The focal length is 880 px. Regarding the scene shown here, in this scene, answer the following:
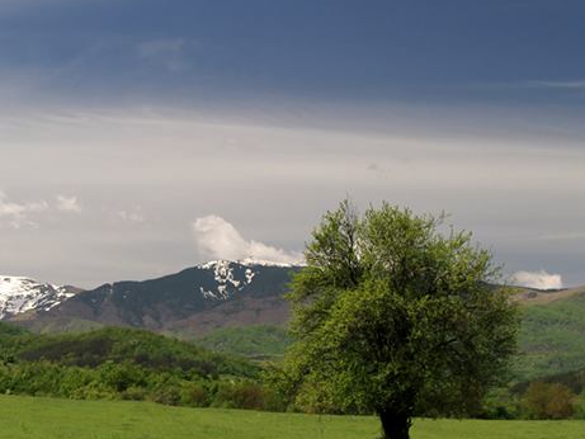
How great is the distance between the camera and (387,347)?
5886 cm

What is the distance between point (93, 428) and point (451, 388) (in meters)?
31.7

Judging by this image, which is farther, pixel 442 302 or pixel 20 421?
pixel 20 421

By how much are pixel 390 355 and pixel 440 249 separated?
25.6 ft

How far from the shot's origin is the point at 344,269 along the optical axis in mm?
61504

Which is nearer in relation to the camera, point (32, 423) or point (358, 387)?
point (358, 387)

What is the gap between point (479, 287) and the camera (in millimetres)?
59565

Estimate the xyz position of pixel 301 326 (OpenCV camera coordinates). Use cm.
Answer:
(54, 732, 6104)

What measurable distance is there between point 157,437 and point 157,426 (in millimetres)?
9700

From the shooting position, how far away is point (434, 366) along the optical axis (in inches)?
2286

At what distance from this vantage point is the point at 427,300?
57593 millimetres

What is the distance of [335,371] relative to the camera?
58656mm

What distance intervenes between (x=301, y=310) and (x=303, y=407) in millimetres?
6496

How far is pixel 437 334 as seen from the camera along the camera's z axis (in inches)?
2316

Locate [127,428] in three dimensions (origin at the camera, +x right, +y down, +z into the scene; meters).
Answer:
(-14.19, 17.96, 75.72)

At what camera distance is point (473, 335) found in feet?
193

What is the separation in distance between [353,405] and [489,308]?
10841 millimetres

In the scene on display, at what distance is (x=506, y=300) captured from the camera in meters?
59.2

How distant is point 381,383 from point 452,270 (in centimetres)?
883

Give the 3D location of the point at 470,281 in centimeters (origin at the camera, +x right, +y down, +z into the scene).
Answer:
(1145, 399, 5916)
